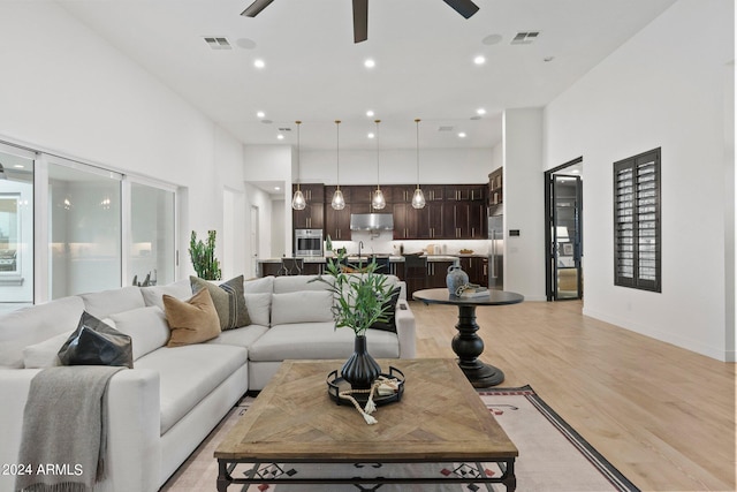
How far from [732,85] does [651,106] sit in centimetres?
94

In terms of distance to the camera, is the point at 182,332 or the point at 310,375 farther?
the point at 182,332

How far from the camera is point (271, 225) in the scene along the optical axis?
12016 millimetres

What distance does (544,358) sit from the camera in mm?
3885

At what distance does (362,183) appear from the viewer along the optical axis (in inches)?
396

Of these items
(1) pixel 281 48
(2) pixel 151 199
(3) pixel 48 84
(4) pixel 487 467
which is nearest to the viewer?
(4) pixel 487 467

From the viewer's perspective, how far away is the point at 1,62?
3.26 metres

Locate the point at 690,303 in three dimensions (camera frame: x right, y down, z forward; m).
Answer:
(3.33, 0.60, 4.11)

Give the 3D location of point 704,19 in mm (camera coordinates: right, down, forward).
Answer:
(3250, -2196, 3840)

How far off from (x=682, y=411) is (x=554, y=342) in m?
1.83

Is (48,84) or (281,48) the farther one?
(281,48)

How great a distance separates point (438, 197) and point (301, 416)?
869cm

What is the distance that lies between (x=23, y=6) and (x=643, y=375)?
626 centimetres

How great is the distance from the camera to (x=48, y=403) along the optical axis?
5.30 feet

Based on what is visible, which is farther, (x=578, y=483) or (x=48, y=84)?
(x=48, y=84)

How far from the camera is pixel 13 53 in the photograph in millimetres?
3371

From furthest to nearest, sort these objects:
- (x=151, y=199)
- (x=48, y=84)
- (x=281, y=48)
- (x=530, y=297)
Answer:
(x=530, y=297) > (x=151, y=199) > (x=281, y=48) > (x=48, y=84)

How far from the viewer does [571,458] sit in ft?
6.86

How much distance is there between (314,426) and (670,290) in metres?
4.50

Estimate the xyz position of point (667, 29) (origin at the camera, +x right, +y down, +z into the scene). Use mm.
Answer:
(3246, -2352, 4309)

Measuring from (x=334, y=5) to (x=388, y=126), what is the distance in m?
4.19

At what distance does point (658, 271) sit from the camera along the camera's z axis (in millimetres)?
4547

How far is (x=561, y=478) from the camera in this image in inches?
75.4
